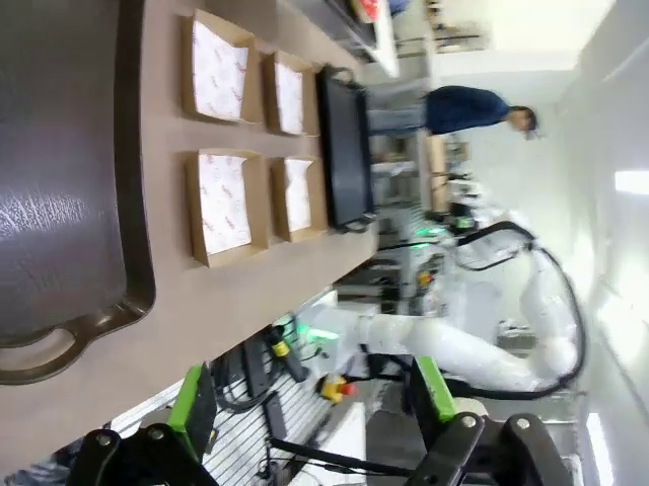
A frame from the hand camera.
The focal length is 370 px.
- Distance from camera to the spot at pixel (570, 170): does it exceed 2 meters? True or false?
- true
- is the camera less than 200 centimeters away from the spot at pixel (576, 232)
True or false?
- false
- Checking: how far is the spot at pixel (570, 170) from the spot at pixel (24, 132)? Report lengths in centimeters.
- It's about 513 centimeters.
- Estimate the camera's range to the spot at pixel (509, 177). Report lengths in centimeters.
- About 429 centimeters from the camera.
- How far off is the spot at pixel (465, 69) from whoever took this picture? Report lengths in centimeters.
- Around 402 centimeters.
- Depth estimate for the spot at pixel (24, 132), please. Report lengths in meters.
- Roughly 0.23 meters.
